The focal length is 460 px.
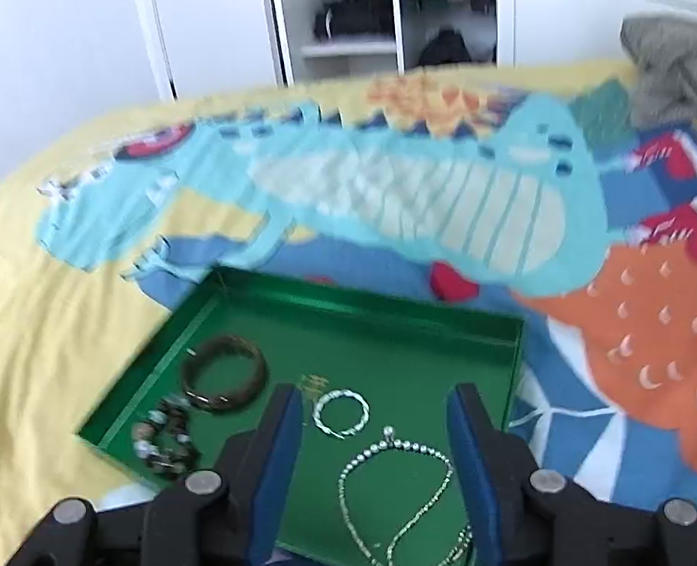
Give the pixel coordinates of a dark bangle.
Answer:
(225,373)

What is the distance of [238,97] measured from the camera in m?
1.03

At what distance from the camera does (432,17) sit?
4.725ft

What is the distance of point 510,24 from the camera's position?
1.14 m

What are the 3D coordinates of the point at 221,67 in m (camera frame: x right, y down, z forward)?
(-0.633, -1.045, 2.013)

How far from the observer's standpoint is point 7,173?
1.55 m

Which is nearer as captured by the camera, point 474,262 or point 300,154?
point 474,262

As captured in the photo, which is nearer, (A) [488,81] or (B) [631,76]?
(B) [631,76]

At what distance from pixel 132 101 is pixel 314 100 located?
180.1cm

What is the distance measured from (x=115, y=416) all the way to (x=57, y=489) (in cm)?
8.7

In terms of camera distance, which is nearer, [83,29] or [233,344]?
[233,344]

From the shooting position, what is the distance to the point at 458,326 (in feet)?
1.21

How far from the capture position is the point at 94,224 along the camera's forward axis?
2.017ft

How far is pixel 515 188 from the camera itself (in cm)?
52.9

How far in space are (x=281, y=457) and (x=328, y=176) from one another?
0.54 metres

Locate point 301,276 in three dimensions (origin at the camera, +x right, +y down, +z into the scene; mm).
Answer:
(-46, -7, 453)

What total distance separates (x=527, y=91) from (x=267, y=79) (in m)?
1.42

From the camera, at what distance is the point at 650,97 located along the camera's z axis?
0.52 metres

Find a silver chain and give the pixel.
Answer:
(405, 507)

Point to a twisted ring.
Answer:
(342,414)

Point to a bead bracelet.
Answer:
(166, 437)
